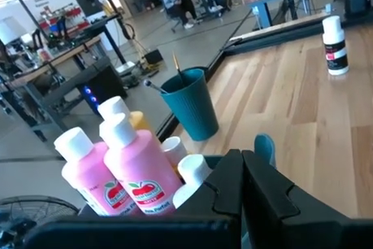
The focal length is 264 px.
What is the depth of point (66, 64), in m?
3.561
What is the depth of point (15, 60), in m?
2.889
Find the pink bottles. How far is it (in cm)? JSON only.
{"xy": [139, 171], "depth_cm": 23.0}
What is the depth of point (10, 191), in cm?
256.1
